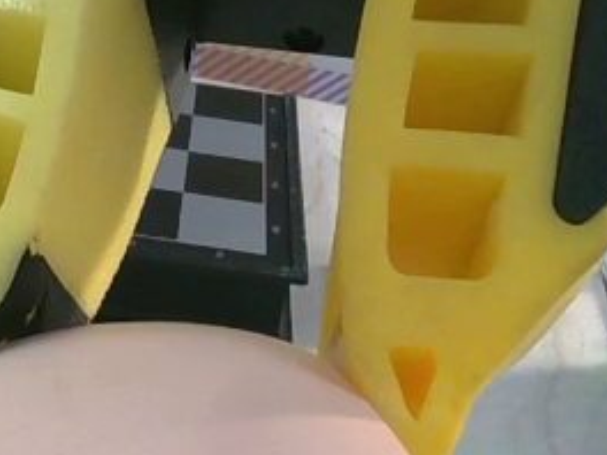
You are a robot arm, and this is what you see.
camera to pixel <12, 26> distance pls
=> About 92 millimetres
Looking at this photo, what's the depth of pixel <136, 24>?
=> About 111 millimetres
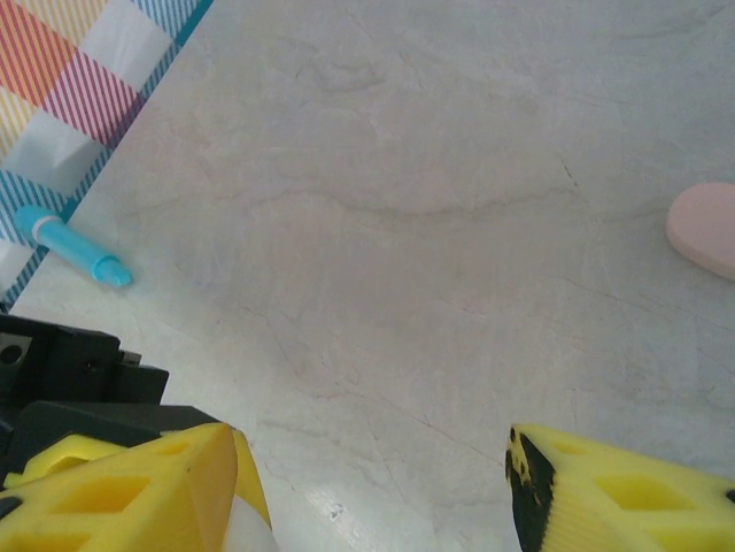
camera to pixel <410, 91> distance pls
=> About 386 millimetres
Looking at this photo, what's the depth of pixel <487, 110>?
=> About 347 millimetres
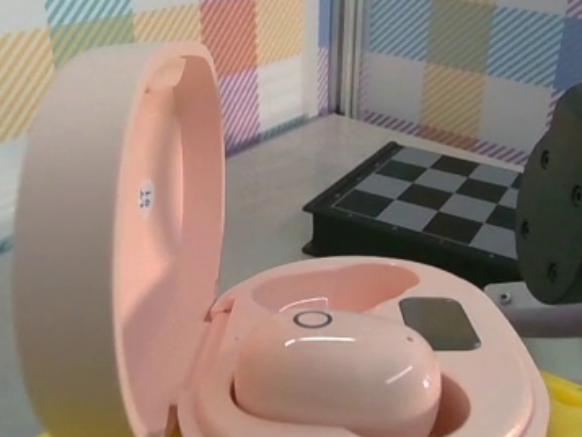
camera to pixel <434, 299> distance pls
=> About 86 millimetres
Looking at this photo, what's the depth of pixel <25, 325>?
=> About 53 millimetres
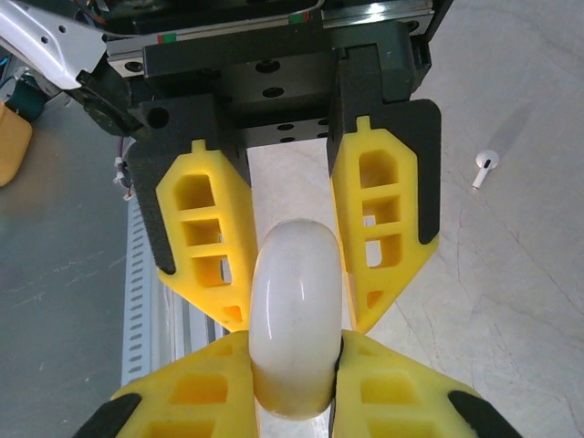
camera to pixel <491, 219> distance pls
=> About 275 millimetres
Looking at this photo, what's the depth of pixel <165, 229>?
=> About 100 millimetres
